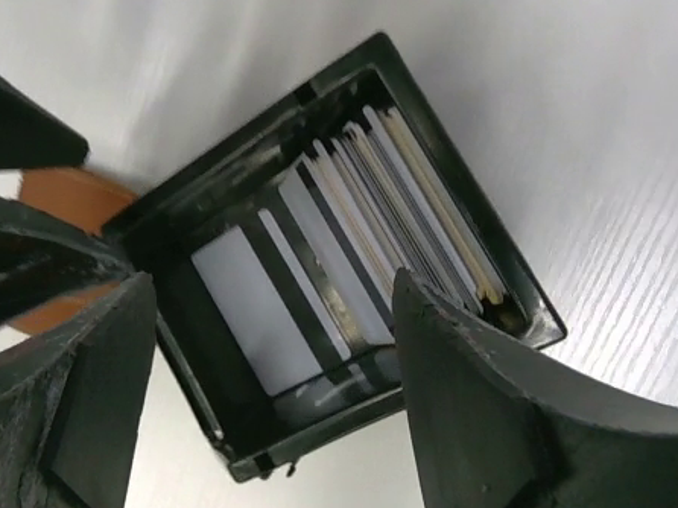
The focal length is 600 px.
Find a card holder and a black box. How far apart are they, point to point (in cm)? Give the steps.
Card holder: pixel (275, 244), depth ~ 30.7 cm
Black box: pixel (257, 431), depth ~ 25.8 cm
Gap in the image plane ~ 7.8 cm
Depth gap = 30.7 - 25.8 = 4.9 cm
Straight-line distance = sqrt(gap in the image plane**2 + depth gap**2) = sqrt(7.8**2 + 4.9**2) = 9.2 cm
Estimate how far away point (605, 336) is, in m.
0.257
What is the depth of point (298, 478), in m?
0.314
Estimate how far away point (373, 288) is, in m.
0.290
